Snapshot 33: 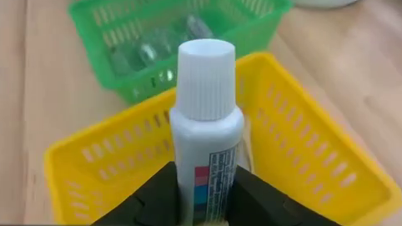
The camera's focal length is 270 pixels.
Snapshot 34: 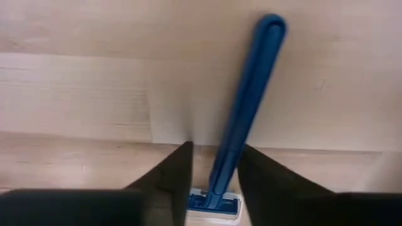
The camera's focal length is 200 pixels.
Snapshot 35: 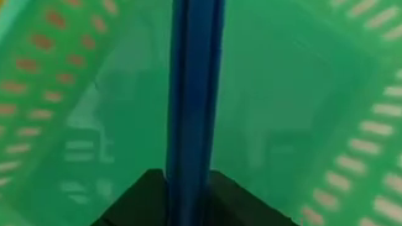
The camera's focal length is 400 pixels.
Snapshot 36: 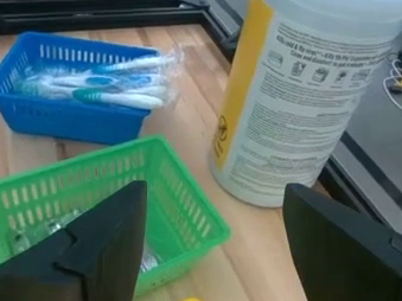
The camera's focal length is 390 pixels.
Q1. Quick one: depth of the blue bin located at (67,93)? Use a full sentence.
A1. From the lens, the blue bin located at (67,93) is about 36.3 centimeters away.

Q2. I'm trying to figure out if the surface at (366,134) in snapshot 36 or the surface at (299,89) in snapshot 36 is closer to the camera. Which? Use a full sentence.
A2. Of the surface at (366,134) in snapshot 36 and the surface at (299,89) in snapshot 36, nearest the camera position is the surface at (299,89) in snapshot 36.

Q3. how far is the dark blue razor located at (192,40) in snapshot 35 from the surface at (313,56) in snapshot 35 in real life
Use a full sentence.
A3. Taking depth into account, the surface at (313,56) in snapshot 35 and the dark blue razor located at (192,40) in snapshot 35 are 8.1 centimeters apart.

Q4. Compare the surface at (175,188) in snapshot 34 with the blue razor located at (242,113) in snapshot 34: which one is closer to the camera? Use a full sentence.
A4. Looking at the surface at (175,188) in snapshot 34 and the blue razor located at (242,113) in snapshot 34, the camera sits closer to the surface at (175,188) in snapshot 34.

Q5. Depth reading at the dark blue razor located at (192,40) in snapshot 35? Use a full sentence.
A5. The camera's distance to the dark blue razor located at (192,40) in snapshot 35 comes out to 7.8 centimeters.

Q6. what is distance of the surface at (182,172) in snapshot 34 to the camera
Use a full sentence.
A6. From where the picture was taken, the surface at (182,172) in snapshot 34 is about 7.1 centimeters away.

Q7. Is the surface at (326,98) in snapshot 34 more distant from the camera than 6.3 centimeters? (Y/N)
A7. Y

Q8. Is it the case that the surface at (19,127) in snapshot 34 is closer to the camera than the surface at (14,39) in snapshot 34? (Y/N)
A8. N

